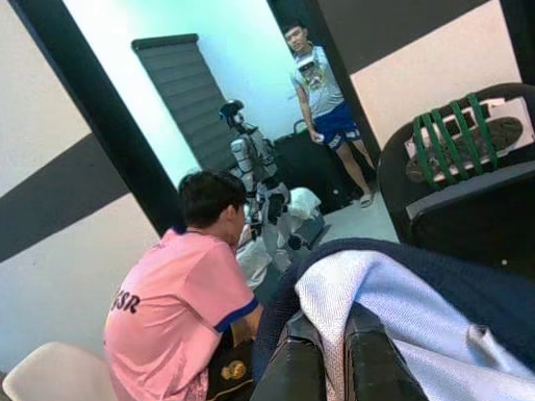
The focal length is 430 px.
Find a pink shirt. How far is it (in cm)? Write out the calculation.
Pixel: (183, 294)
Opposite edges: (114, 303), (212, 356)
Apparent size = sqrt((212 - 114)^2 + (356 - 303)^2) = 111 px
Real size: about 27.0 cm
Distance = focal length * real size / apparent size = 430 * 27.0 / 111 = 104.6 cm
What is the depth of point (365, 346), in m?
0.08
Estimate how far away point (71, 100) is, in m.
1.17
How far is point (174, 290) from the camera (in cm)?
100.2
